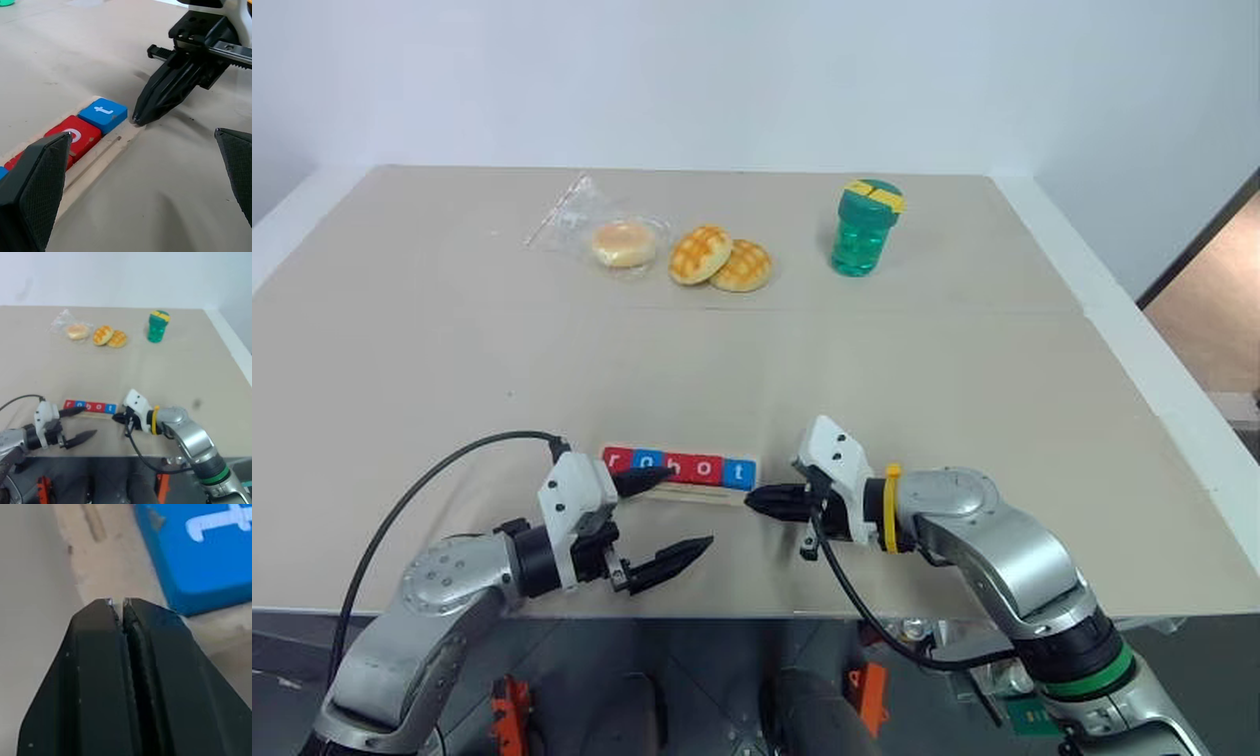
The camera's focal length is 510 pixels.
camera to the surface at (x=242, y=640) distance pls
In centimetres, please. -> Around 10.4 cm
Depth estimate for the surface at (x=115, y=586), please. In centimetres, please. -> Around 11.2 cm
Depth to the surface at (x=59, y=655), please. In centimetres, please. -> Around 8.0 cm
What is the distance between the surface at (x=242, y=640) and the surface at (x=220, y=529), measured point to point? In centimetres, please. -> Around 2.4 cm
I want to know how far the surface at (x=156, y=729) is from the surface at (x=59, y=655). In centimetres, please. -> Around 2.1 cm
How much more remote from the camera is the surface at (x=220, y=529) than the surface at (x=124, y=720)? In centimetres, please. -> Around 4.2 cm
Give the depth of the surface at (x=156, y=729) relative to the camera. In centimetres, please. -> Around 6.7 cm
